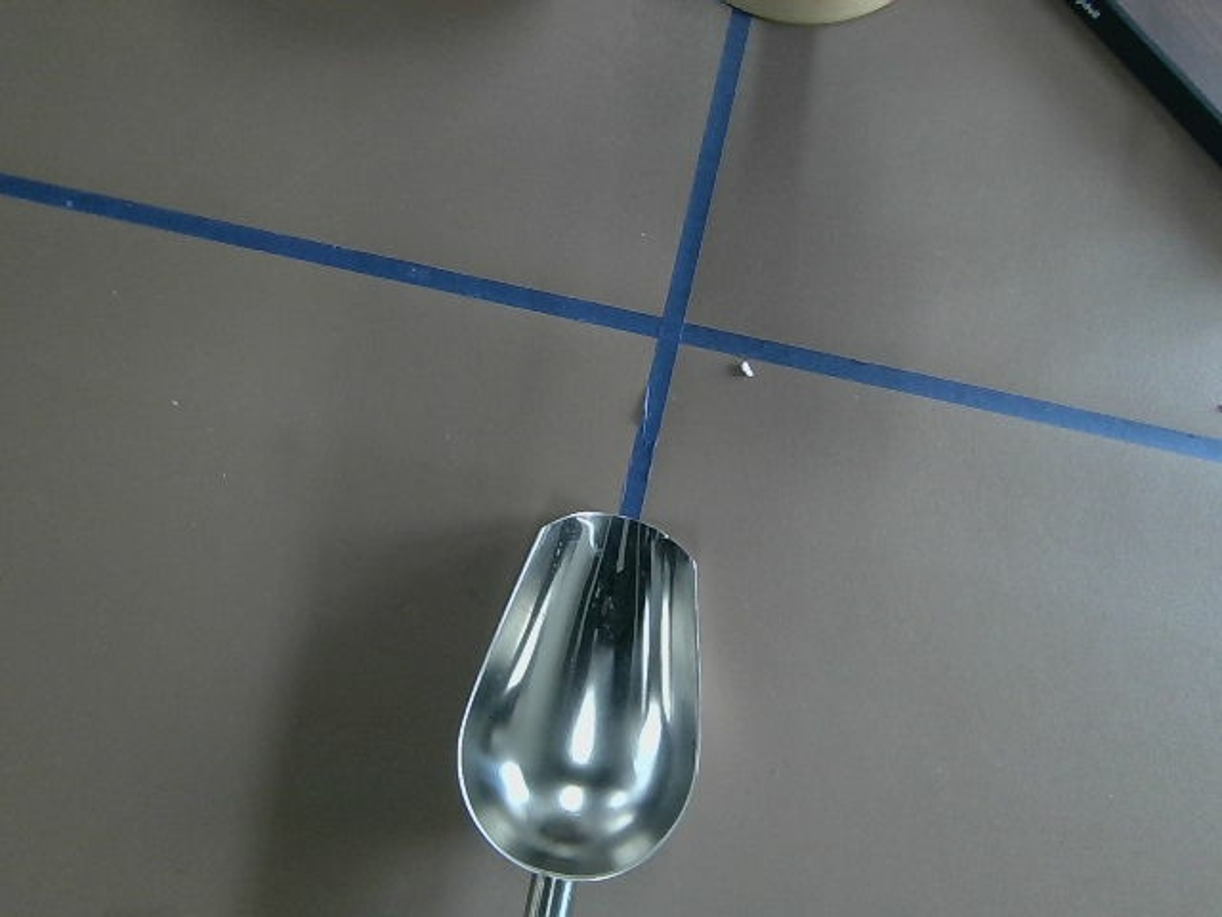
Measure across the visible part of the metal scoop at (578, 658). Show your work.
True size ≈ 14.9 cm
Endpoints: (578, 514), (578, 879)
Size in pixels = 879 - 514 = 365 px
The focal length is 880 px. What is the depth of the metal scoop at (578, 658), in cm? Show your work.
Depth = focal length × true size / size in pixels = 880 × 14.9 / 365 = 35.9 cm
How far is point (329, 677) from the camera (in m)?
0.398
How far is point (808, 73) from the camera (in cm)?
42.4
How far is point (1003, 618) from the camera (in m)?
0.405
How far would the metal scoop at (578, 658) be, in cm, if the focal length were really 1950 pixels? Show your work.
Depth = focal length × true size / size in pixels = 1950 × 14.9 / 365 = 79.6 cm
